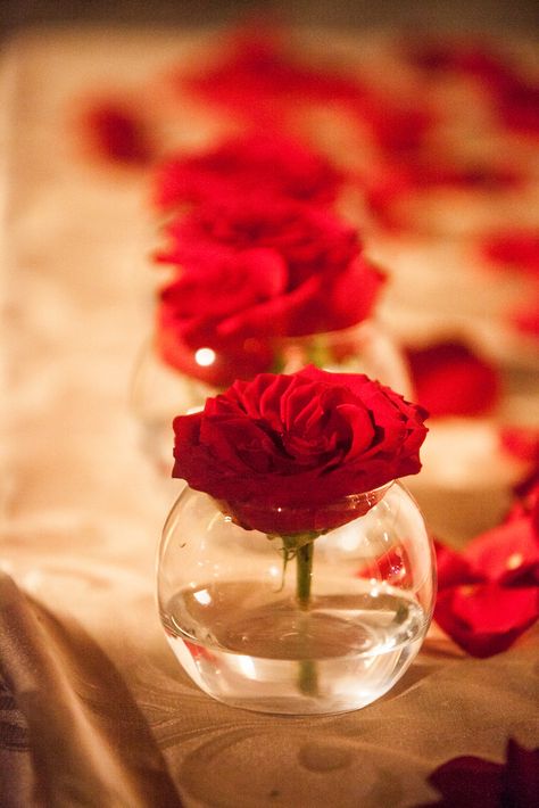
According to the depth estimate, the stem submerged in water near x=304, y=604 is 52 centimeters from the camera.
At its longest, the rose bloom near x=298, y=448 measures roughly 7 centimeters.
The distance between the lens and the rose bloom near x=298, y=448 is 47 centimeters.
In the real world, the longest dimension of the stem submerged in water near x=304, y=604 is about 5 centimeters.
